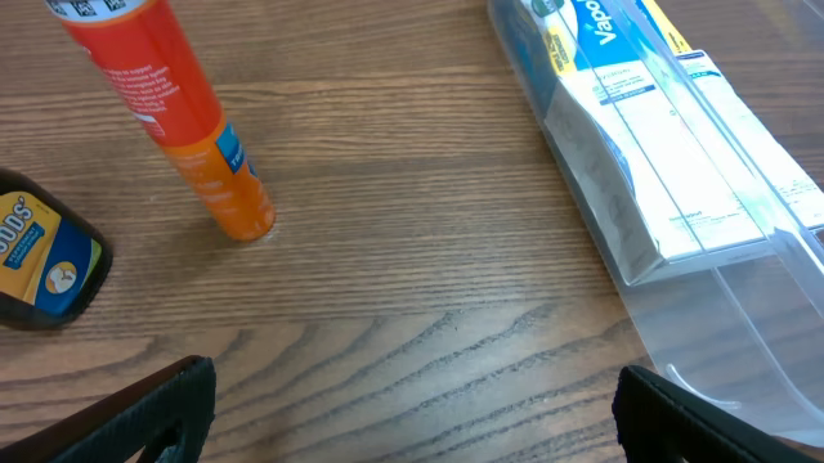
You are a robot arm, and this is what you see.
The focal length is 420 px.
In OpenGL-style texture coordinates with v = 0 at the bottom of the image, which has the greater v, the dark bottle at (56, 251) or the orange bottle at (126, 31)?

the orange bottle

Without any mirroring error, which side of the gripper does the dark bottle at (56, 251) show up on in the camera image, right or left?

left

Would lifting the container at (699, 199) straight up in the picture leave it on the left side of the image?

no

